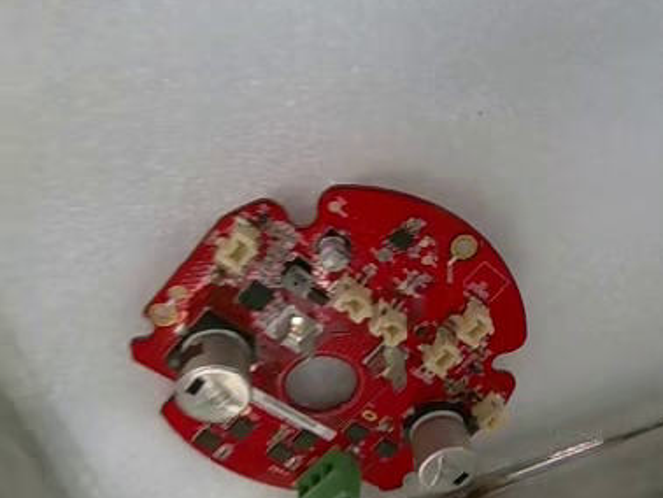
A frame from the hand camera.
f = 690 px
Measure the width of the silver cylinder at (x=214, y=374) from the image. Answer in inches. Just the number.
0.6
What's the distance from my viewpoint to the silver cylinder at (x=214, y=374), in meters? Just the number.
0.145
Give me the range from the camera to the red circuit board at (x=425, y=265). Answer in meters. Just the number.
0.157
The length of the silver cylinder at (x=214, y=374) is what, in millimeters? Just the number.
20
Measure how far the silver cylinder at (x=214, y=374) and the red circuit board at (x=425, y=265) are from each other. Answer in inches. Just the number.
2.1
